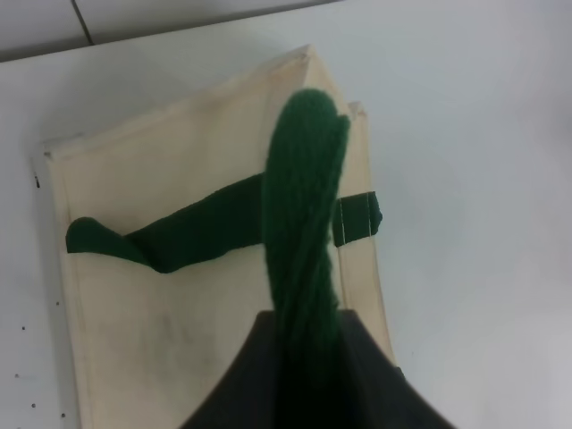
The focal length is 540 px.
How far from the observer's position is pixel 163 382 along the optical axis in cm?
43.2

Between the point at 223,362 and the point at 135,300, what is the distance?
3.45 inches

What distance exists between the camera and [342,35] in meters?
0.506

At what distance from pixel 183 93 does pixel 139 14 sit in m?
0.078

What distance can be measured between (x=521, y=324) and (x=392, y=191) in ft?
0.510

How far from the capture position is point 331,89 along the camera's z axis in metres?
0.486

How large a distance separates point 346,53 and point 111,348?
32.7 cm

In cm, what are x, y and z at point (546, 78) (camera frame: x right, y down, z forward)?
(24.4, -12.5, 51.3)

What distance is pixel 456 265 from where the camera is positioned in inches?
18.50

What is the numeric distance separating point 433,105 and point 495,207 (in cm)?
10.7

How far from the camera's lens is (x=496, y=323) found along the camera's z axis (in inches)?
18.23

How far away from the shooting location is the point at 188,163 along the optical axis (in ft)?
1.498

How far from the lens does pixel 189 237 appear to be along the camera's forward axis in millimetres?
425

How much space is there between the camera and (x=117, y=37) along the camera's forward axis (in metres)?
0.504

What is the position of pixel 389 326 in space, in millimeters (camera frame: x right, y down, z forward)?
(87, 96, 454)

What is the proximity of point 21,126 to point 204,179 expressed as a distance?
0.539 feet

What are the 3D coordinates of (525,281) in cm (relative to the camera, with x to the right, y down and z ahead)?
(20.7, 6.0, 47.3)

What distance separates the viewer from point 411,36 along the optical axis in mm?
510
